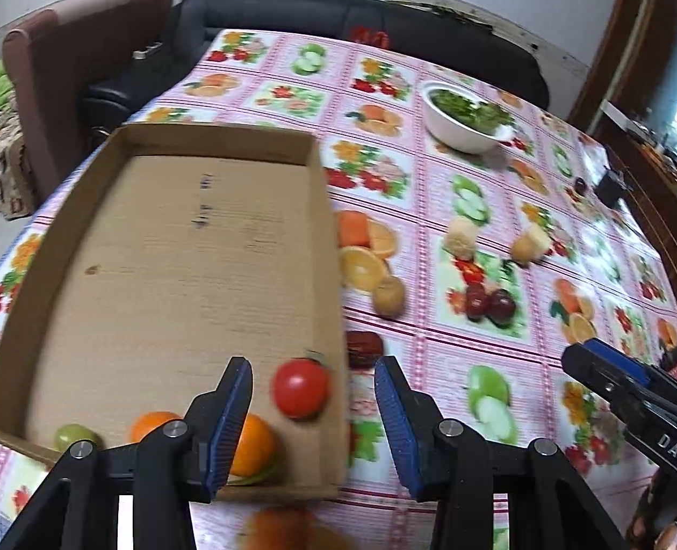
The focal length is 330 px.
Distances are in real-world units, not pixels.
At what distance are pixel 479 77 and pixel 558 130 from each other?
0.945m

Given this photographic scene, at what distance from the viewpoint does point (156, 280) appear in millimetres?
209

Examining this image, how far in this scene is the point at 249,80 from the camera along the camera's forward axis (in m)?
0.430

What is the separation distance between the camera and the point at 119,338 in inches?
6.95

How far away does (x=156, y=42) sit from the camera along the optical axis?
45.04 inches

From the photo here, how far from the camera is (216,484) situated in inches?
2.46

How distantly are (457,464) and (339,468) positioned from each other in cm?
9.1

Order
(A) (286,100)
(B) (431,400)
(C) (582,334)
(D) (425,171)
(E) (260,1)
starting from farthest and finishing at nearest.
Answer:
(E) (260,1)
(A) (286,100)
(D) (425,171)
(C) (582,334)
(B) (431,400)

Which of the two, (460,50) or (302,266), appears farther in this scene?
(460,50)

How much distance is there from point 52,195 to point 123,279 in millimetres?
166

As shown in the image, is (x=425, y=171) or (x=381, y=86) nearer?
(x=425, y=171)

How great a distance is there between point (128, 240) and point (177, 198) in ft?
0.198

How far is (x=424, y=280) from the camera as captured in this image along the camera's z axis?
26.9cm

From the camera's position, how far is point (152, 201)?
25.2 cm

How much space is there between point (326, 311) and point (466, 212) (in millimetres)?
218

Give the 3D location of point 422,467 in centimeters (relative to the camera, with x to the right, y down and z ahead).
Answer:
(2.1, 4.5, 6.8)

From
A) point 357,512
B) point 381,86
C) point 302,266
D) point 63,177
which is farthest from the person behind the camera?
point 63,177

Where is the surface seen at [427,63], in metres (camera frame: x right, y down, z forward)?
(0.172, -0.387, 0.506)

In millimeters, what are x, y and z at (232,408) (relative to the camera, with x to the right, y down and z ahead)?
(-30, 38, 87)

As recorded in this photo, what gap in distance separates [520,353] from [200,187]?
314mm

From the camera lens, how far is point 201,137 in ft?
0.958

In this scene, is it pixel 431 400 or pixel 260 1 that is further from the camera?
pixel 260 1

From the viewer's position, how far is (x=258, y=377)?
0.188 meters
